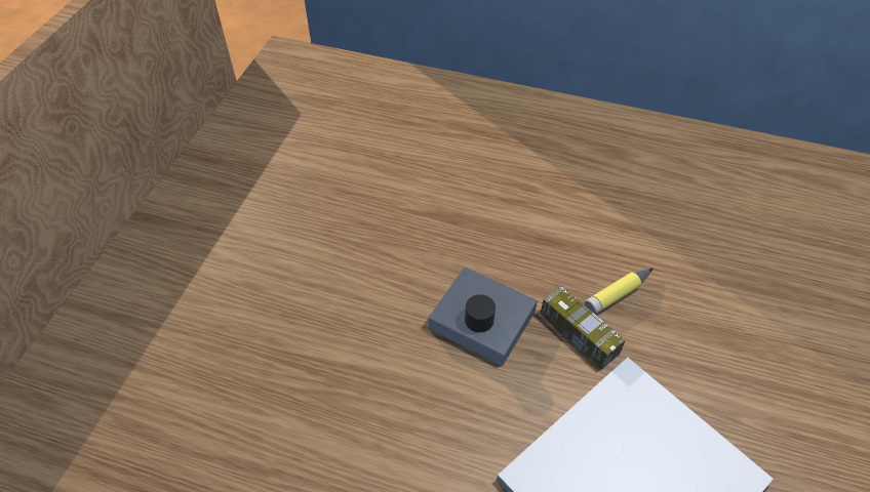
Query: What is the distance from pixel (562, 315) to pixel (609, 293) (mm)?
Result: Approximately 64 mm.
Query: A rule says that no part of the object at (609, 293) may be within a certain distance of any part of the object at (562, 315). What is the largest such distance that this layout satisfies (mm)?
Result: Approximately 13 mm.
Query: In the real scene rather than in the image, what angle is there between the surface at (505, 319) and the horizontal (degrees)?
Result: Approximately 0°.
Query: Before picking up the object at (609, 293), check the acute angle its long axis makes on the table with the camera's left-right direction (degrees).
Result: Approximately 34°.
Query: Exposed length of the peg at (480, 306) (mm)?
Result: Approximately 24 mm.
